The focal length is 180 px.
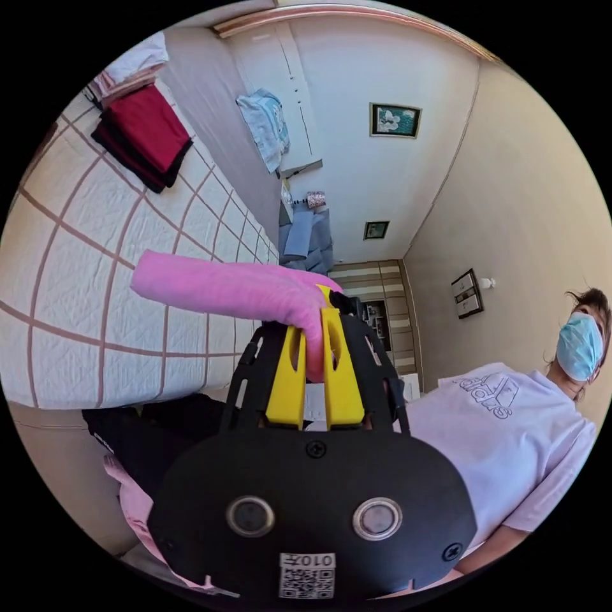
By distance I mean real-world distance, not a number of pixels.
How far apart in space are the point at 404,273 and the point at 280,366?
463.3 centimetres

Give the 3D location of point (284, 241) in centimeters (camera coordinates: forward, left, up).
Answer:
(231.7, 34.3, 95.1)

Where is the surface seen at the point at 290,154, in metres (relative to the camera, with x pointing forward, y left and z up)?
(1.552, 0.214, 1.774)

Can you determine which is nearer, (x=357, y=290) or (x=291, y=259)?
(x=291, y=259)

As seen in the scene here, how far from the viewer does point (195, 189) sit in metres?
0.510

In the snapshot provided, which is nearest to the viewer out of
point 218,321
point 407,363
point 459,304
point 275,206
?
point 218,321

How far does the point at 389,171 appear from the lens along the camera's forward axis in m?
1.815

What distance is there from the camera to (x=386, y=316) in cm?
399.6

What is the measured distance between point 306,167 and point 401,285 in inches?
132.31

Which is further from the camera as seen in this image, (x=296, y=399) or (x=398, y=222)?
(x=398, y=222)

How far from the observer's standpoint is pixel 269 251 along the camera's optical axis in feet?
4.248

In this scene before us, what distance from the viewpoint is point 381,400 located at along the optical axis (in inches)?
2.59

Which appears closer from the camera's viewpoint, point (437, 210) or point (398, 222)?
point (437, 210)

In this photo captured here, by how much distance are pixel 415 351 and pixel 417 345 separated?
0.507ft

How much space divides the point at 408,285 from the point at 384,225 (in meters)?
1.643

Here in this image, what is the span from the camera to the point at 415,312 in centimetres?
367.2

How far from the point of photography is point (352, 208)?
2.541 m

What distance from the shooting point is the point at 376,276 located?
4.154 metres

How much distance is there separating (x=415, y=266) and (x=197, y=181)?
4057 mm

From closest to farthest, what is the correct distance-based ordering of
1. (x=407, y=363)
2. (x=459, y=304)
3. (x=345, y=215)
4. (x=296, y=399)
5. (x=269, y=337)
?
(x=296, y=399) < (x=269, y=337) < (x=459, y=304) < (x=345, y=215) < (x=407, y=363)

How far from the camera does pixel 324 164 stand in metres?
1.778

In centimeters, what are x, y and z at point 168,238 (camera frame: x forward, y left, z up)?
(41.8, 42.9, 22.5)

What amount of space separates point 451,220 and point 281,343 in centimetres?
318.0
